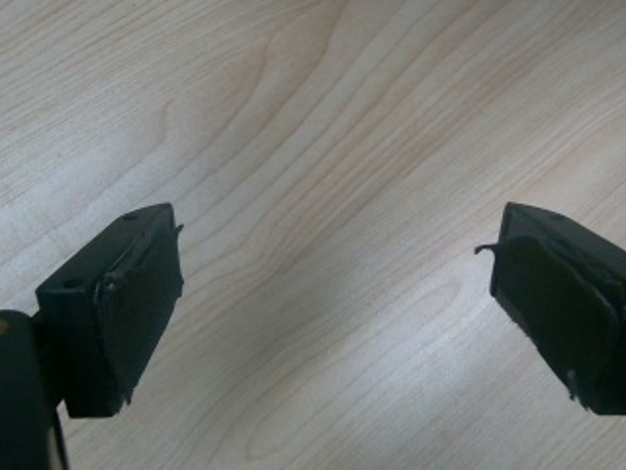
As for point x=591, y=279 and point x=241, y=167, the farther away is point x=241, y=167.
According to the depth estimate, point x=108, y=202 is 6.5 inches from the camera.
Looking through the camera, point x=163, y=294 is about 3.7 inches away.
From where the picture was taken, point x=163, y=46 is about 7.1 inches away.
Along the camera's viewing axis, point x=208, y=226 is 6.6 inches out.
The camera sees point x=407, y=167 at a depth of 7.2 inches.
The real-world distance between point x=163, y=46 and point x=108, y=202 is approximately 2.8 inches.
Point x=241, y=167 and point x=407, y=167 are 2.8 inches apart.
